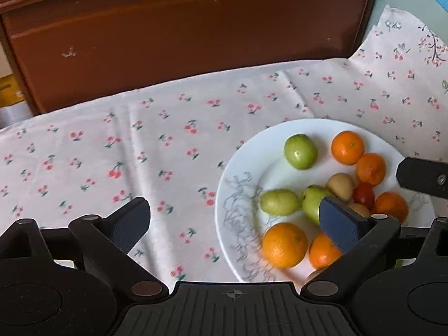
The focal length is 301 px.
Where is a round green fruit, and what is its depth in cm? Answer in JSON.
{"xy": [300, 151], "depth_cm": 26.2}
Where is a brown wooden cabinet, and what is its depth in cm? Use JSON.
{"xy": [175, 27], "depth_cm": 29.5}
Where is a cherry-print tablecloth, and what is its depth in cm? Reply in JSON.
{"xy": [73, 156], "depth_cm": 27.0}
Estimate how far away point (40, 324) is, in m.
0.04
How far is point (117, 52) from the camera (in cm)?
29.1
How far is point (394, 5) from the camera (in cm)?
34.0
